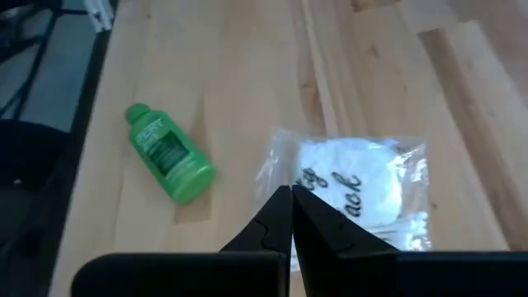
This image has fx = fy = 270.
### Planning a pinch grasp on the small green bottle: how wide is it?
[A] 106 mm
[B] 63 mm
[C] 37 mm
[C]

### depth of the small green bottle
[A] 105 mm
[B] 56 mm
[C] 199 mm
[C]

